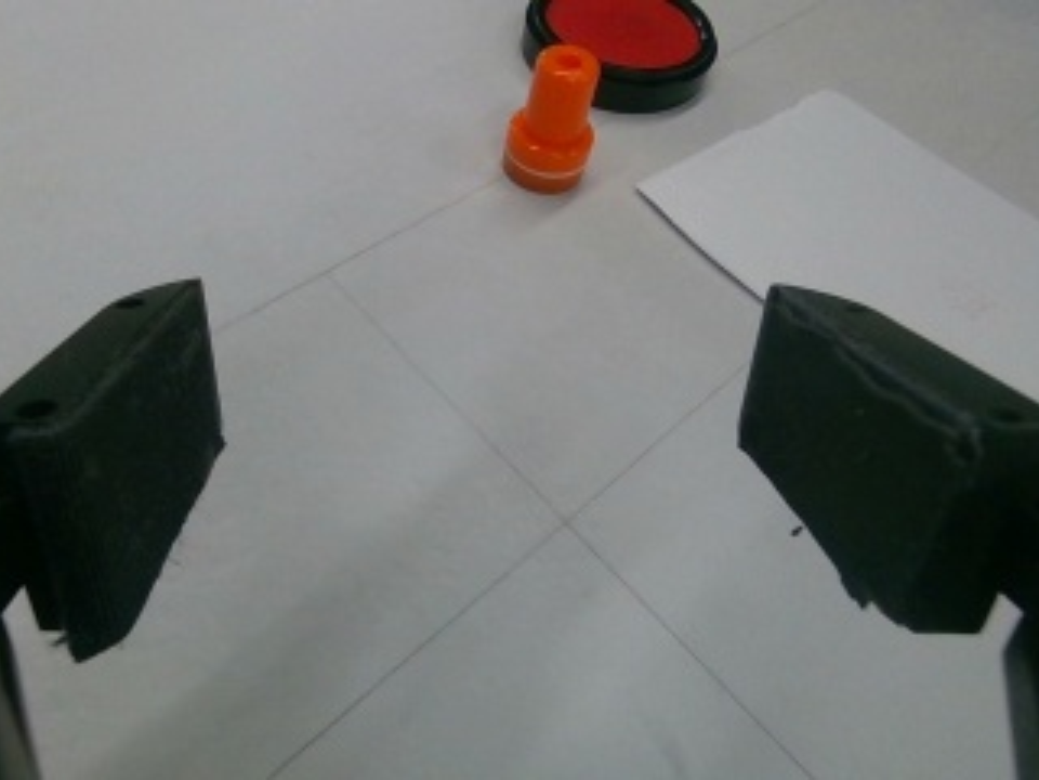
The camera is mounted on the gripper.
Prompt: Width across the glossy orange plastic knob, please. Report lengths in inches.
Response: 0.8

